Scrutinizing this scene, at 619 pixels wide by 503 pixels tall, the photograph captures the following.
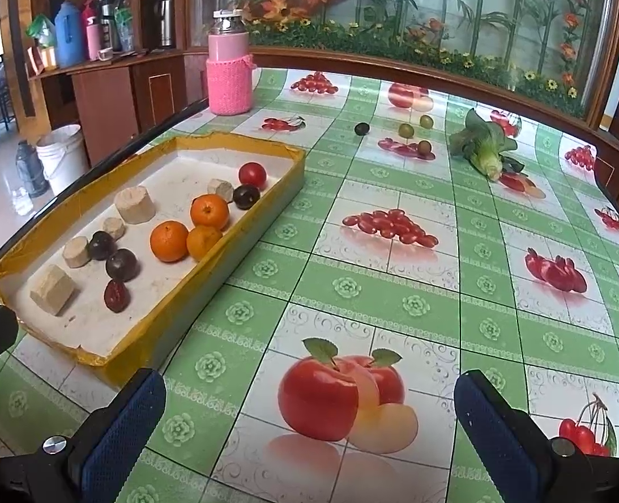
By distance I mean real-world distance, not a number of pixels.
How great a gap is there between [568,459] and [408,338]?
191mm

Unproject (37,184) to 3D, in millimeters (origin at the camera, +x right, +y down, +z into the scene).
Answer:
(-1657, -437, 1620)

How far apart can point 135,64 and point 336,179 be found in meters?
1.342

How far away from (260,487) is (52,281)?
8.39 inches

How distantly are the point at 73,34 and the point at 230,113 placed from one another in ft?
4.796

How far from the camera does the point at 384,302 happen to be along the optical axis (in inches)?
10.55

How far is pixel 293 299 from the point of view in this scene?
263 mm

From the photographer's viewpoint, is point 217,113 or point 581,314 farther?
point 217,113

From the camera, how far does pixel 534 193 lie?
17.46 inches

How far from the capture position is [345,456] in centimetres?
17.5

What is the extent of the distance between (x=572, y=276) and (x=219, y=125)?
0.537 meters

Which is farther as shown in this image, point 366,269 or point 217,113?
point 217,113

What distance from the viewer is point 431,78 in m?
1.126

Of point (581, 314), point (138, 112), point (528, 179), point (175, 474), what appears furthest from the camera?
point (138, 112)

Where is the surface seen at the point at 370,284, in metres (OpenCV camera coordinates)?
(0.050, 0.027, 0.281)

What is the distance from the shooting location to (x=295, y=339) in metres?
0.235

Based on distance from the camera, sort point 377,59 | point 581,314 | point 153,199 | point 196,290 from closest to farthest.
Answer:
1. point 196,290
2. point 581,314
3. point 153,199
4. point 377,59

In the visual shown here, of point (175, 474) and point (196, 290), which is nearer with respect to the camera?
point (175, 474)

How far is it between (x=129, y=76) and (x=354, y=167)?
133.3 cm

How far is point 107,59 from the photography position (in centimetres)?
122.7

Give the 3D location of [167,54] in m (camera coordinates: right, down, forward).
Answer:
(-0.619, -0.878, 1.265)

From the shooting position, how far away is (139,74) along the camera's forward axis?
1.253m

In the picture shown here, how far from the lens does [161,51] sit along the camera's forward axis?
51.41 inches
